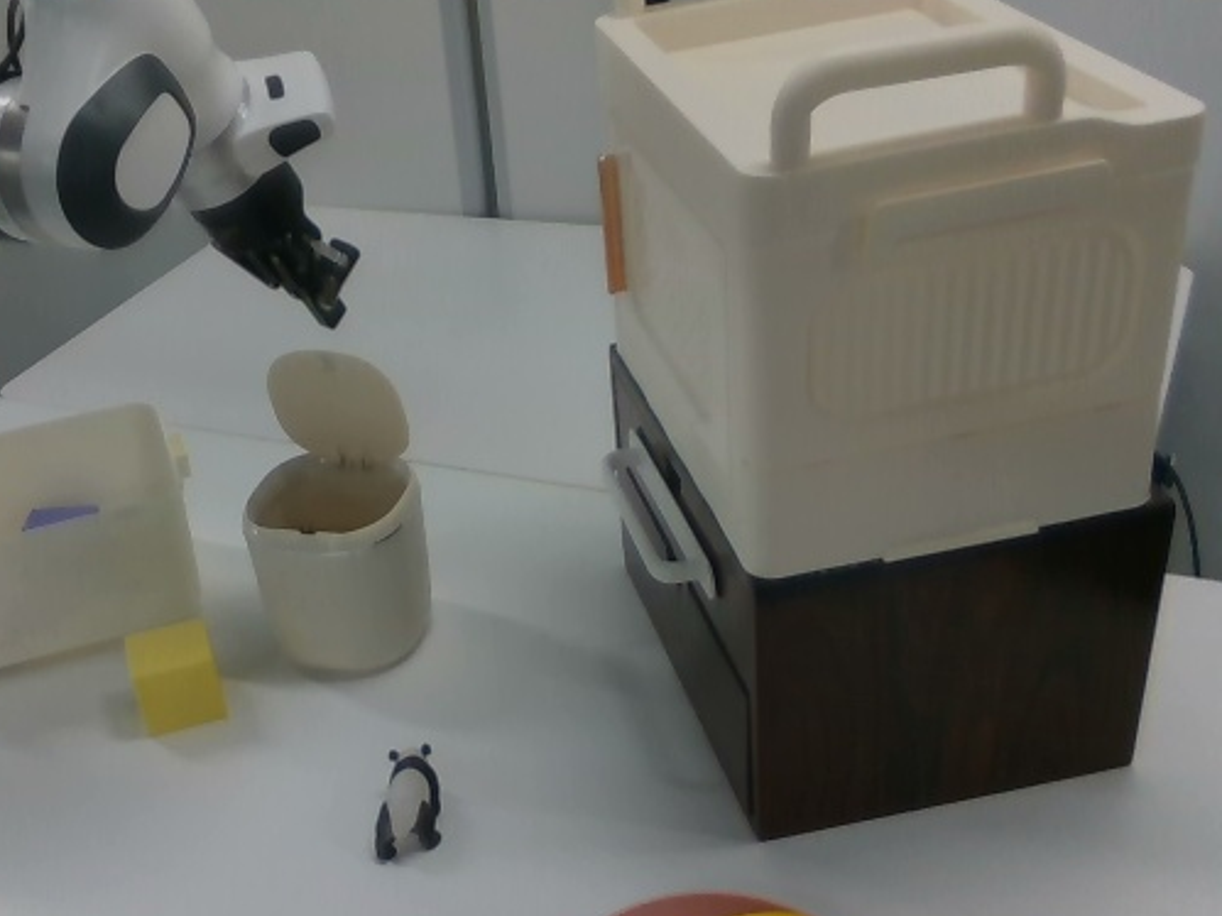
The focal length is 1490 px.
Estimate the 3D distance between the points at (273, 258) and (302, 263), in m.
0.021
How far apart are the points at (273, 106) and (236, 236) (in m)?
0.098
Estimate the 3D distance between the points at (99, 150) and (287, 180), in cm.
19.3
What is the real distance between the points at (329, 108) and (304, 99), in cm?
1.7
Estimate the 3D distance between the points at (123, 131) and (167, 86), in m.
0.044
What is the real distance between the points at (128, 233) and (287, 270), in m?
0.203
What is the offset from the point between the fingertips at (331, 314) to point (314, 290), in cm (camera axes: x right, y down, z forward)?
-0.9, -1.0, -5.1
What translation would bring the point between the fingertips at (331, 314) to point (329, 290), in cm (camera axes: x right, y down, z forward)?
0.4, -0.5, -7.6
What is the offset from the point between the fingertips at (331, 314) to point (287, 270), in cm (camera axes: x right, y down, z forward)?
-2.5, -1.8, -8.2
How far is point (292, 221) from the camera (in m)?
1.010
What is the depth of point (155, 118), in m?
0.847
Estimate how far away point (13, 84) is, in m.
0.861
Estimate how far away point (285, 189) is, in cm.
99.6
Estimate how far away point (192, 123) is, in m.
0.877
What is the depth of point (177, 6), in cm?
86.6
